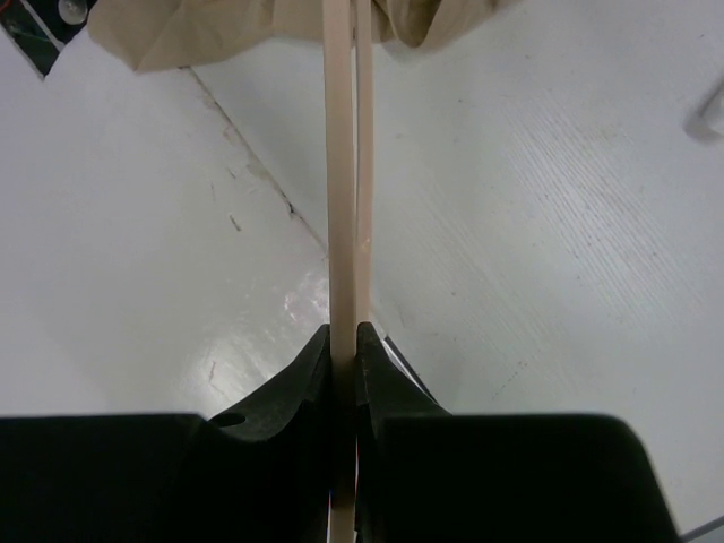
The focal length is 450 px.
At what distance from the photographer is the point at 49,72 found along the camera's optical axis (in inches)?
17.18

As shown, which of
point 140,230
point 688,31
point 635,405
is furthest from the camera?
point 140,230

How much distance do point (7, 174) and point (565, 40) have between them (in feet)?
1.82

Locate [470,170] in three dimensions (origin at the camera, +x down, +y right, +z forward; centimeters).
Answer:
(-9.1, 9.3, 39.1)

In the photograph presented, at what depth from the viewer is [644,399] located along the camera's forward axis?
1.315 feet

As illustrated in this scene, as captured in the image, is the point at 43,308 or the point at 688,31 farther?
the point at 43,308

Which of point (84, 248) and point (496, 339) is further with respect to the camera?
point (84, 248)

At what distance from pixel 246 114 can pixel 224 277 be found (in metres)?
0.16

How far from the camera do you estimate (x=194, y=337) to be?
45.9 cm

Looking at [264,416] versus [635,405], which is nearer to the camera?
[264,416]

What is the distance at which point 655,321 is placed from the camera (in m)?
0.39

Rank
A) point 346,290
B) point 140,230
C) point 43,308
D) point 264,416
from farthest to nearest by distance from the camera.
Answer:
point 43,308 > point 140,230 > point 346,290 > point 264,416

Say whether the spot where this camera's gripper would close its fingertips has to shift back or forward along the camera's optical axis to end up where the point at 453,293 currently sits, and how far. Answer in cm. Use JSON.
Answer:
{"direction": "forward", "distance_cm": 26.3}

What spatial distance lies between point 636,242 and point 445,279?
16.5 centimetres

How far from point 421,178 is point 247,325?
8.73 inches

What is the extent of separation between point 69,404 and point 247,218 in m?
0.30

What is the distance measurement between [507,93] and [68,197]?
0.44m

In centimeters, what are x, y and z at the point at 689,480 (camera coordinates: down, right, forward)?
(18.9, 29.9, 40.7)

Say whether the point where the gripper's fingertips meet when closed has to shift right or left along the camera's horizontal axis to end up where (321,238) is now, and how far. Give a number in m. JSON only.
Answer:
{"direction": "left", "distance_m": 0.035}

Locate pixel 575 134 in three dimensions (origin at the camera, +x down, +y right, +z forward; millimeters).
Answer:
(-118, 177, 373)

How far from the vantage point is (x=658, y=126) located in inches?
14.24

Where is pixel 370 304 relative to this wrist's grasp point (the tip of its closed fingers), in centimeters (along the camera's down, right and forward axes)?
(0.9, 1.1, 27.7)

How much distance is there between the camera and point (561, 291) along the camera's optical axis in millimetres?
396

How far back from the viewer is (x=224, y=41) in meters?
0.40

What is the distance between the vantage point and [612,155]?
1.216ft

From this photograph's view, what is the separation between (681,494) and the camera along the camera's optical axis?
0.41 meters

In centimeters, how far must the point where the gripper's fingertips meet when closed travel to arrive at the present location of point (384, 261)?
27.1
